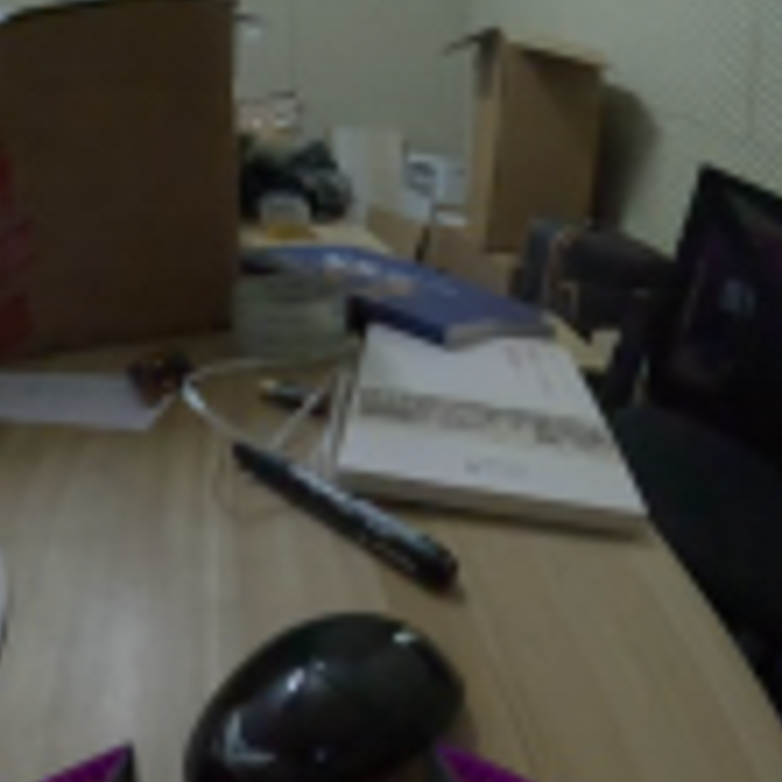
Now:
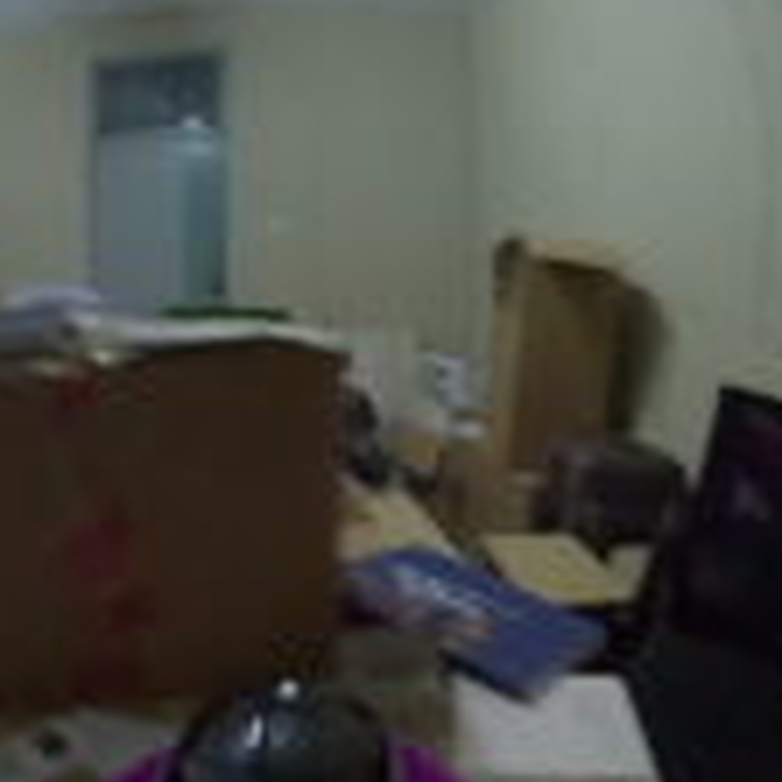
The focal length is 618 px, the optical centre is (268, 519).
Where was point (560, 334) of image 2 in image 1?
[540, 122]
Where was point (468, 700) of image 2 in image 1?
[382, 341]
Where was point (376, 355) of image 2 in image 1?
[359, 149]
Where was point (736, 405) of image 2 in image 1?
[717, 185]
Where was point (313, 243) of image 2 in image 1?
[293, 46]
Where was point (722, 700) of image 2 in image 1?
[704, 474]
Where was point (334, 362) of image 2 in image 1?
[219, 3]
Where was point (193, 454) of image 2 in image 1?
[74, 89]
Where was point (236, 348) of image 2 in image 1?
out of view
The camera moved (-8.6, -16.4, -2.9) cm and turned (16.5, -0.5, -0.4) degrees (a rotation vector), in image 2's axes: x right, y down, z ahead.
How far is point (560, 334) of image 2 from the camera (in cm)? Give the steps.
Same point in image 1: (540, 122)
Lens distortion: too large to triangulate
Estimated depth ≈ 187.4 cm
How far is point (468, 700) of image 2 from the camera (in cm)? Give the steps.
Same point in image 1: (382, 341)
Lens distortion: too large to triangulate
Estimated depth ≈ 52.1 cm
